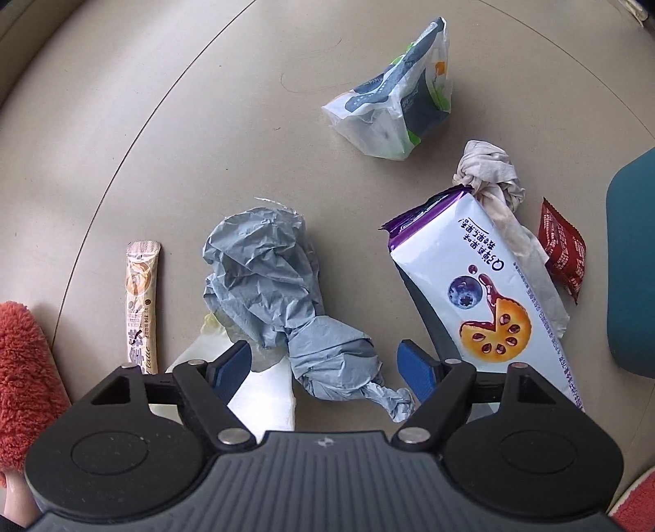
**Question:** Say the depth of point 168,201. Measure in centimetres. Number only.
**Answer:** 18.8

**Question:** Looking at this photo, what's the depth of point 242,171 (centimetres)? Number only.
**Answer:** 18.8

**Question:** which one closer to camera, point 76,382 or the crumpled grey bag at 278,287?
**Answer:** crumpled grey bag at 278,287

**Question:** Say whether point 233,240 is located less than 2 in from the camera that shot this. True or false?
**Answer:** false

